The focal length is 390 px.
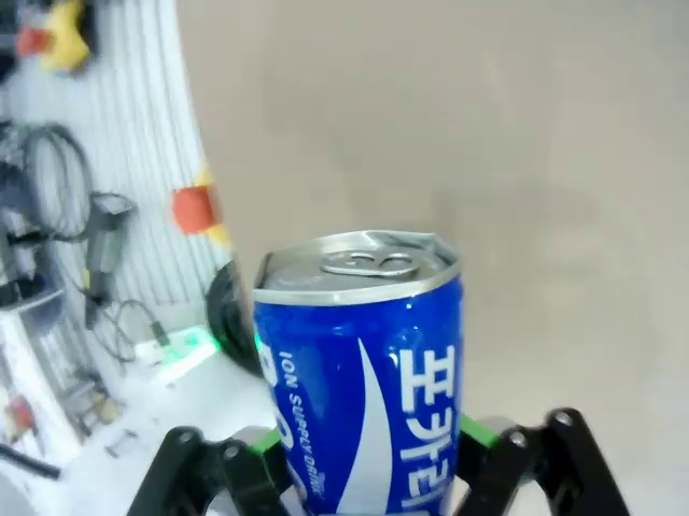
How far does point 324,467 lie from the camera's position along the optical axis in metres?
0.088

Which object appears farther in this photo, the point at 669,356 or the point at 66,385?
the point at 66,385

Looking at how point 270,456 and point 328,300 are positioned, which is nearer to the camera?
point 328,300

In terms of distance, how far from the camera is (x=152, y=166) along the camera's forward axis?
16.12 inches

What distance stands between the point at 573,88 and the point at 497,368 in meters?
0.159

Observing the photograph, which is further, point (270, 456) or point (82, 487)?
point (82, 487)

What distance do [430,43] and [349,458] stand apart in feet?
0.594

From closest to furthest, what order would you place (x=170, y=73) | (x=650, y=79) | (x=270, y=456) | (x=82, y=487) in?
(x=270, y=456) → (x=650, y=79) → (x=82, y=487) → (x=170, y=73)

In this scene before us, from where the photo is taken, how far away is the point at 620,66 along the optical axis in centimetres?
13.5

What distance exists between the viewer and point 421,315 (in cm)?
7.7

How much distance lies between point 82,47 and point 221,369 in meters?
0.438

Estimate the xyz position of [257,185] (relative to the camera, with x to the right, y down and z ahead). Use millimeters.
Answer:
(-50, -48, 226)

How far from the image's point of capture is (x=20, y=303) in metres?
0.533

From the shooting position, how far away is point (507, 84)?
16.1 cm

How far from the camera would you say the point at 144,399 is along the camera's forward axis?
364mm

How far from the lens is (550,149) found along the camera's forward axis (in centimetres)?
16.3

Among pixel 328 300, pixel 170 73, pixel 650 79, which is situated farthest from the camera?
pixel 170 73

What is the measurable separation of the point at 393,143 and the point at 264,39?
98mm

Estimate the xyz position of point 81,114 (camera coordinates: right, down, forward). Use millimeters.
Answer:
(-367, -214, 432)

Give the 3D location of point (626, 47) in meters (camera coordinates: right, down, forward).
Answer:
(0.139, -0.106, 0.130)

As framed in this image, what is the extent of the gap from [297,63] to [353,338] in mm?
173

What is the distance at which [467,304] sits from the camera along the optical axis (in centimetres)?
20.5

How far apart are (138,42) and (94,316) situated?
1.364ft
